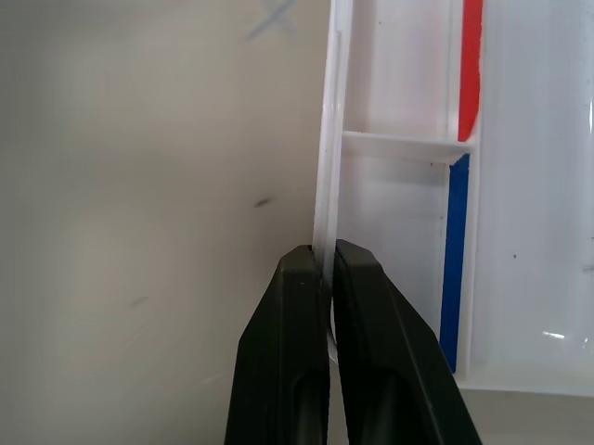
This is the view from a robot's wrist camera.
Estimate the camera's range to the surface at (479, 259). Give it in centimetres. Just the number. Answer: 11
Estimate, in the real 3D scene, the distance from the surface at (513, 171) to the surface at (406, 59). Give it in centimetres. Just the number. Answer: 5
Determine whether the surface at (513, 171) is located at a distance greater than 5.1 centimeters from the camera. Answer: yes
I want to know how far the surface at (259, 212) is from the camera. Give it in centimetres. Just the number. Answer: 11
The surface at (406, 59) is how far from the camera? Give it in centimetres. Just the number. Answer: 11
